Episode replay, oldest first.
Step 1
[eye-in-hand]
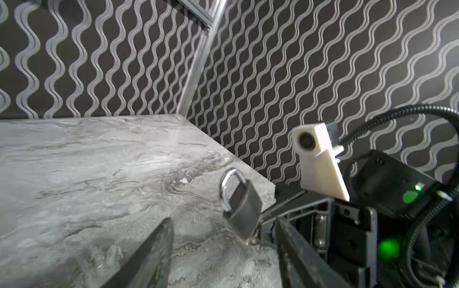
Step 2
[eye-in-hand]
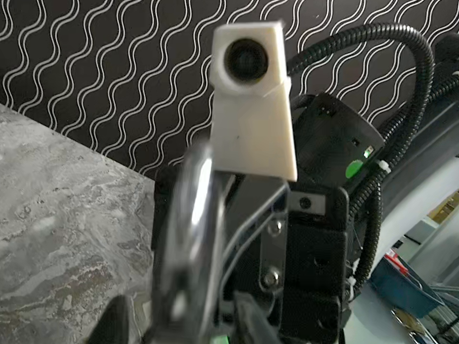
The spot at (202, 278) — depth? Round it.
About 10 centimetres from the camera.
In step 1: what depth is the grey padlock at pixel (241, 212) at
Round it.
11 centimetres from the camera.
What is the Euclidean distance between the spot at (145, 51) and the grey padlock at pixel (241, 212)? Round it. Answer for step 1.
I get 59 centimetres.
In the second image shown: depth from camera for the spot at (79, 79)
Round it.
That's 52 centimetres.
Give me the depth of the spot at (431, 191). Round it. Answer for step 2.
Approximately 33 centimetres.
